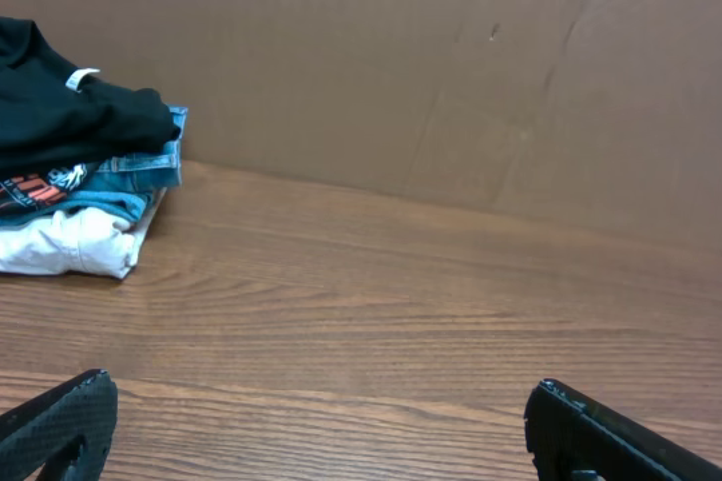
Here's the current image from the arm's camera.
forward TCP travel left to the fabric located at column 87, row 241:
22.0cm
side offset from the gripper to the fabric located at column 87, row 241:
17.8cm left
